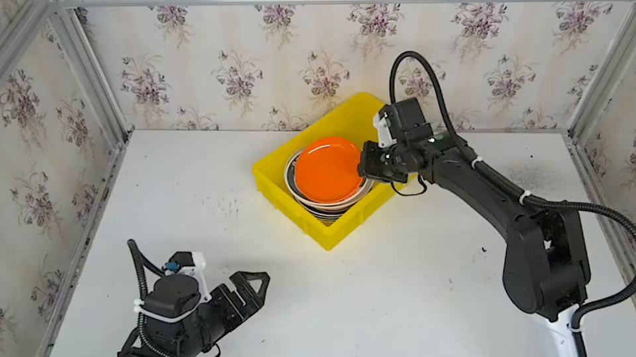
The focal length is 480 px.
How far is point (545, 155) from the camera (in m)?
1.22
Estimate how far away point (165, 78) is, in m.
1.18
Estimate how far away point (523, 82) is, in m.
1.20
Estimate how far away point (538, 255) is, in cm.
58.3
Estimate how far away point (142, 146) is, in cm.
122.9
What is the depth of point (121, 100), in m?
1.20
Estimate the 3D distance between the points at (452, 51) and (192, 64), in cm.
62.2
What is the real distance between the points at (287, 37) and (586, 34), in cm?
67.9
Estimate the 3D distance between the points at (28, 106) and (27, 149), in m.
0.08
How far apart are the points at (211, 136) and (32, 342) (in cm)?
59.9
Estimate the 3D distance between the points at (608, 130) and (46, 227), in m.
1.29
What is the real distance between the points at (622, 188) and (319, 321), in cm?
77.4
